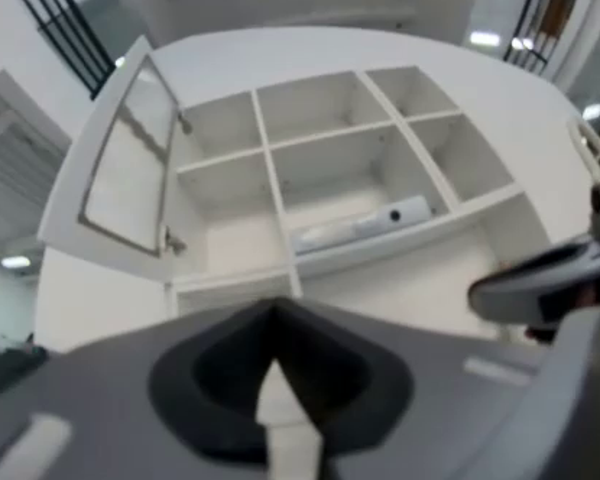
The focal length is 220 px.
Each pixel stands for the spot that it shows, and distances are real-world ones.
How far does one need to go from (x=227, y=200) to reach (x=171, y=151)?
26.3 centimetres

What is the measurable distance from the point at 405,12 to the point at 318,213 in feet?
19.804

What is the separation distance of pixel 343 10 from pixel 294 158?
5.133 m

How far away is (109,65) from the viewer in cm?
124.6

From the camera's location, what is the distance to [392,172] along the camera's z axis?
68.2 centimetres

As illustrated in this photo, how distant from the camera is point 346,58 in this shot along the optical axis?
106.0 cm

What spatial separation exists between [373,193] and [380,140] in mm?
194

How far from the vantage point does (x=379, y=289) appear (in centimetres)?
65.5

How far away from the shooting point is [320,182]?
770mm

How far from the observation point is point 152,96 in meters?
0.419

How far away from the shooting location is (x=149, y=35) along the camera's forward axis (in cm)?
187.8

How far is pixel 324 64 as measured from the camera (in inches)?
40.94

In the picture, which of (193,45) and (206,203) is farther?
(193,45)

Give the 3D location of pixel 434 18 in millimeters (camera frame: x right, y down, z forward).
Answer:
(3247, -4603, 2923)

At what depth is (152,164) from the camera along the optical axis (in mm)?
417

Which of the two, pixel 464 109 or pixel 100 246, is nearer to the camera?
pixel 100 246

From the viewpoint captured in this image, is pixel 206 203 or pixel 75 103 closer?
pixel 206 203

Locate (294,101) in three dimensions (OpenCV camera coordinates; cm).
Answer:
(-1.1, -53.4, 73.8)

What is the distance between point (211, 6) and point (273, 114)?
13.884 feet

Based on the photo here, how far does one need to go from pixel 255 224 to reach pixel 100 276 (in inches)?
27.17

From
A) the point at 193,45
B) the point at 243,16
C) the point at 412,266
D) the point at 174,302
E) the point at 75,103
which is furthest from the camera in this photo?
the point at 243,16

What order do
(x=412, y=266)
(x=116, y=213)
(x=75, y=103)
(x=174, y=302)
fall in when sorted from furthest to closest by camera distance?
(x=75, y=103) > (x=412, y=266) > (x=174, y=302) > (x=116, y=213)

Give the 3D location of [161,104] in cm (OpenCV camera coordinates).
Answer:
(-39.5, -37.5, 46.3)
